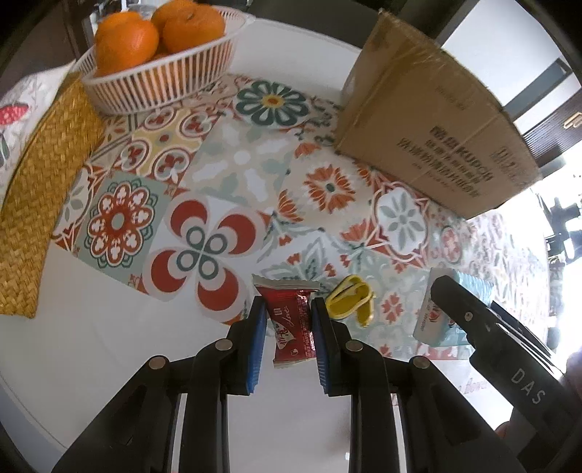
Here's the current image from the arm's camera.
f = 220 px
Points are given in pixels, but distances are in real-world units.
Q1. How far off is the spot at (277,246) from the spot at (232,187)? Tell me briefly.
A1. It's about 68 mm.

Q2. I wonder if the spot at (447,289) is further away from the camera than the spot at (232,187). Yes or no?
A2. No

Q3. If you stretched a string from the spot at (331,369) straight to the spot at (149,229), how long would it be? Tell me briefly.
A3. Best guess: 182 mm.

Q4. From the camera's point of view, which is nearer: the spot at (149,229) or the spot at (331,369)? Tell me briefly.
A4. Closer: the spot at (331,369)

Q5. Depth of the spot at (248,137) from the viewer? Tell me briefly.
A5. It's roughly 214 mm from the lens.

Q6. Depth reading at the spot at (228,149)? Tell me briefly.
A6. The spot at (228,149) sits about 206 mm away.

